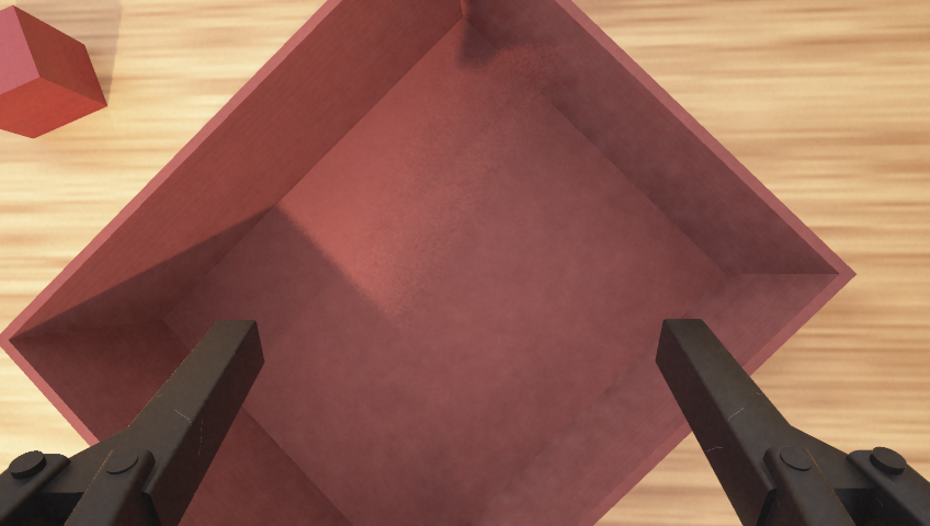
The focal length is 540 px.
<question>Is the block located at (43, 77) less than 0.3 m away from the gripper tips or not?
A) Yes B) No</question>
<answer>A</answer>
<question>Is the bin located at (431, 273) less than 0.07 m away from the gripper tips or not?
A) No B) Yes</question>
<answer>A</answer>
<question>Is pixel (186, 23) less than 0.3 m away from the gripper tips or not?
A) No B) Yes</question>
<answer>B</answer>
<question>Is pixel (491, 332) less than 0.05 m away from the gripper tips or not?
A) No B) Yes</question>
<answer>A</answer>
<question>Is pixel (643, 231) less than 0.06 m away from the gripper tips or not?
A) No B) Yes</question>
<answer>A</answer>
